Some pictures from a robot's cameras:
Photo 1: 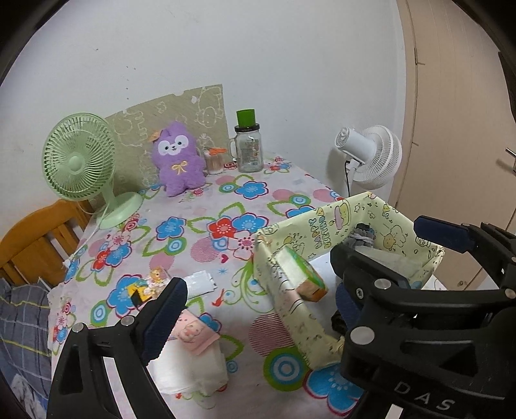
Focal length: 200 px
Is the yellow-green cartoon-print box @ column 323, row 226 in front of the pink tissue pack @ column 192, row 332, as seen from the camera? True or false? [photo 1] false
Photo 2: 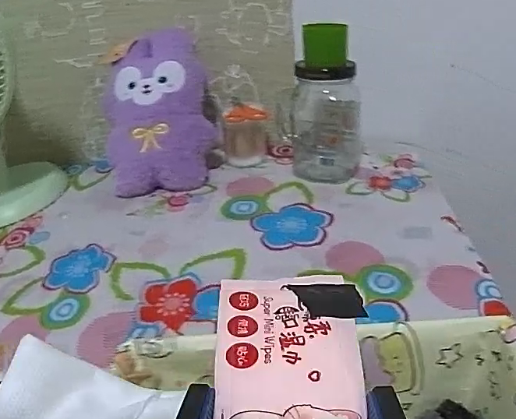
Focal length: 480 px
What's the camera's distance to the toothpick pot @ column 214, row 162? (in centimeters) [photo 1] 58.2 cm
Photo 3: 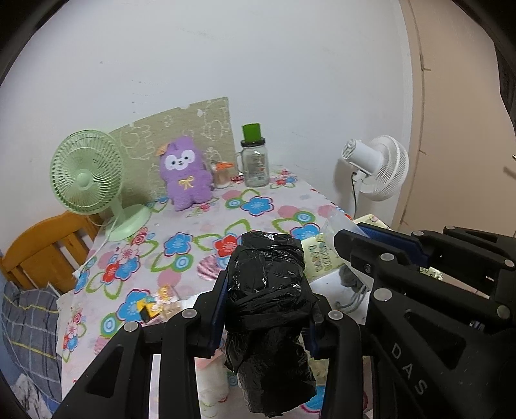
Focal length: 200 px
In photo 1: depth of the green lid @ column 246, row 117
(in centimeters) 49.0 cm
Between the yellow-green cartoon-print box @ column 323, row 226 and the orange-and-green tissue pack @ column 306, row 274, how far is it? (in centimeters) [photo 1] 8.5 cm
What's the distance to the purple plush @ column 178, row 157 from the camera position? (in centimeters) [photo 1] 49.3 cm
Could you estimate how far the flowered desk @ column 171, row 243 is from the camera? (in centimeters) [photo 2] 48.5 cm
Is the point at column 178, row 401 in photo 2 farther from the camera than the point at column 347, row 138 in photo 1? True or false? false
